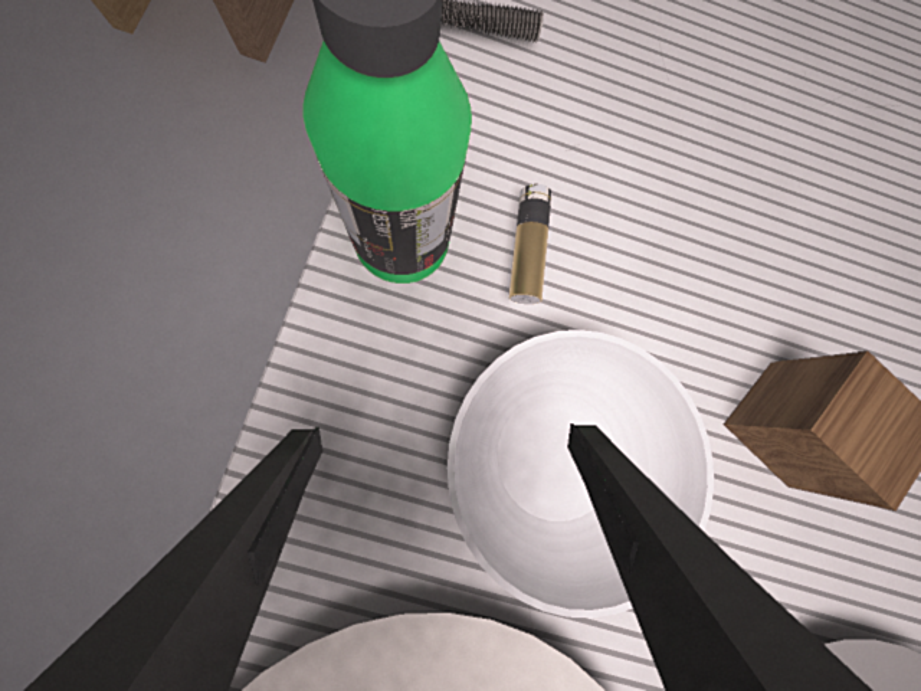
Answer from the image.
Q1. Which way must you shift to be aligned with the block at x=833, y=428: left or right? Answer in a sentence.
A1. To line up with the block at x=833, y=428, the gripper must shift right.

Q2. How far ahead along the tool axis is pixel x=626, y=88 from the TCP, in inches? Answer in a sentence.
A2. In the gripper's forward direction, the gap from the tips to pixel x=626, y=88 measures 7.9 inches.

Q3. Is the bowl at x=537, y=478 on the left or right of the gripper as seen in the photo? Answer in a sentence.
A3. In this image, the bowl at x=537, y=478 sits on the gripper's right.

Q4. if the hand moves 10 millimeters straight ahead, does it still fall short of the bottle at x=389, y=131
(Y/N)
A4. Y

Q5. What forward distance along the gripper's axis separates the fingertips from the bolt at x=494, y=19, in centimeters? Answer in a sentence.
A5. In the gripper's forward direction, the gap from the tips to the bolt at x=494, y=19 measures 19.0 centimeters.

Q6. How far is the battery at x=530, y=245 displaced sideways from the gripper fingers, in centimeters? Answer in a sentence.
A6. The arm's lateral step to align the jaws with the battery at x=530, y=245 is 4.6 centimeters to the right.

